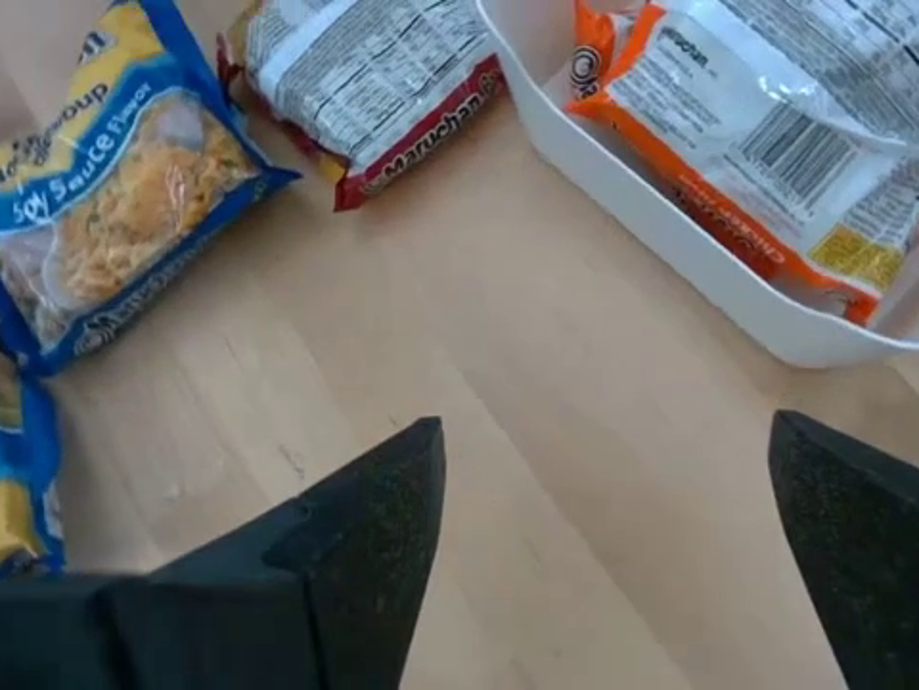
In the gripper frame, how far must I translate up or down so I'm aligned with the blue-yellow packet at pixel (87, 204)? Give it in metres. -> up by 0.021 m
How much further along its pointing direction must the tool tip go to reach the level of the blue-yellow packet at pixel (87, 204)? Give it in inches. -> about 6.4 in
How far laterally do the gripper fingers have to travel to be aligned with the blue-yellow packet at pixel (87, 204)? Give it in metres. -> left by 0.203 m
